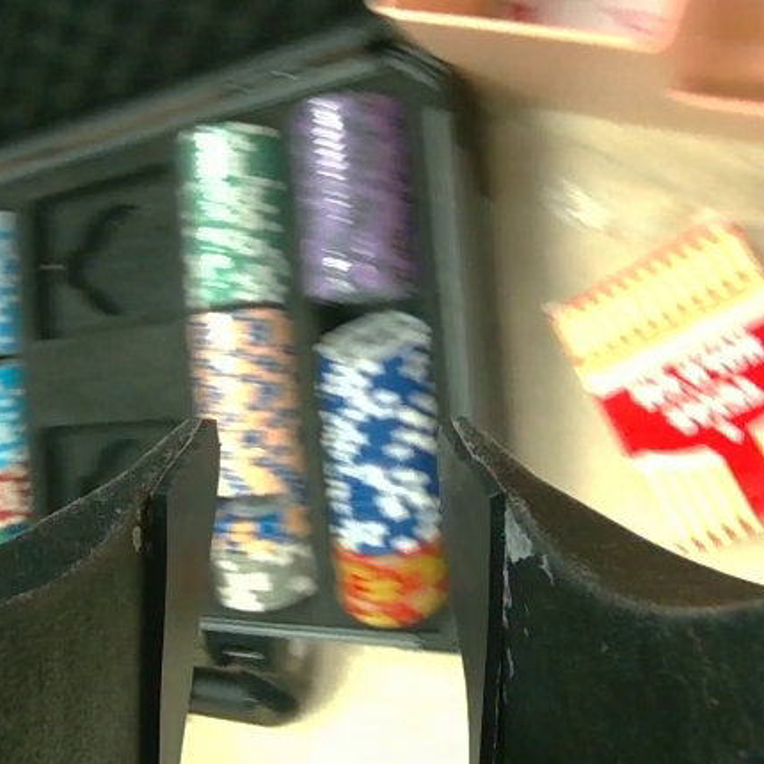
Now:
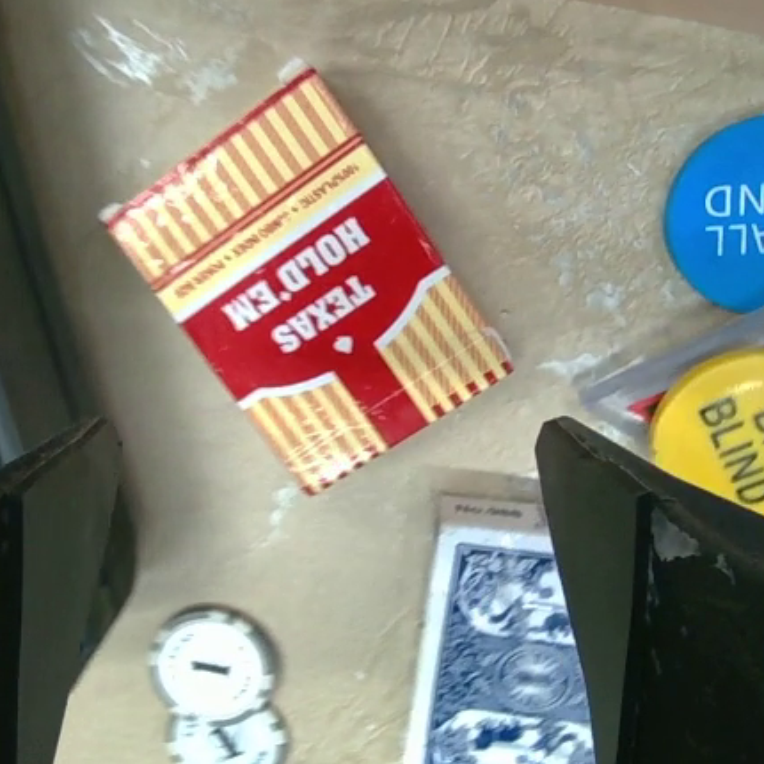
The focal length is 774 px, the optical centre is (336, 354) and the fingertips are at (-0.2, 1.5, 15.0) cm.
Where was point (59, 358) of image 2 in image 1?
[498, 407]
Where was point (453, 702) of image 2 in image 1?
out of view
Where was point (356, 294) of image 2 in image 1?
[748, 394]
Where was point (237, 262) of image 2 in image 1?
[646, 355]
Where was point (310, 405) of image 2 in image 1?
[695, 479]
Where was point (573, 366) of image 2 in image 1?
out of view
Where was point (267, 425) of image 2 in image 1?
[655, 489]
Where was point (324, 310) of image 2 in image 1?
[718, 403]
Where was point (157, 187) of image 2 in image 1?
[591, 295]
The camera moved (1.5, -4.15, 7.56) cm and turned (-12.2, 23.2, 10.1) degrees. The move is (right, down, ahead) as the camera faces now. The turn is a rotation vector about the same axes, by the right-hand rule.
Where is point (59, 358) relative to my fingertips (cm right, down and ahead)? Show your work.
Match in image 1: (498, 407)
Lens distortion: small
With the camera's turn undone = (498, 407) rotated by (12.2, -23.2, -10.1) degrees = (173, 239)
Shift in y = 239 - 358 = -119 px
Pixels from centre = 239 - 354 = -115 px
Depth = (focal length * move down - pixels from centre * move ahead) / shift = (774 * (-4.15) - (-115) * 7.56) / (-119) = (-3212.1 - (-869.4)) / (-119) = -2342.7 / (-119) = 19.7 cm
Right of the camera = (x - centre x) * depth / focal length = (59 - 336) * 19.7 / 774 = -7.1 cm
Down from the camera = (y - centre y) * depth / focal length = (358 - 354) * 19.7 / 774 = 0.1 cm
From the fingertips = (right, down, depth) - fingertips = (-7.1, 0.1, 19.7) - (-0.2, 1.5, 15.0) = (-6.9, -1.4, 4.7) cm
Between the fingers? no
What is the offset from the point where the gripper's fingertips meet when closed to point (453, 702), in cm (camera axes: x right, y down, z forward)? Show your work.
Match in image 1: out of view, so can't triangulate
Depth by eye ≈ 21.9 cm
Right of the camera = (x - centre x) * depth / focal length = (453 - 336) * 21.9 / 774 = 3.3 cm
Down from the camera = (y - centre y) * depth / focal length = (702 - 354) * 21.9 / 774 = 9.8 cm
From the fingertips = (right, down, depth) - fingertips = (3.3, 9.8, 21.9) - (-0.2, 1.5, 15.0) = (3.5, 8.3, 6.9) cm
Between the fingers? no
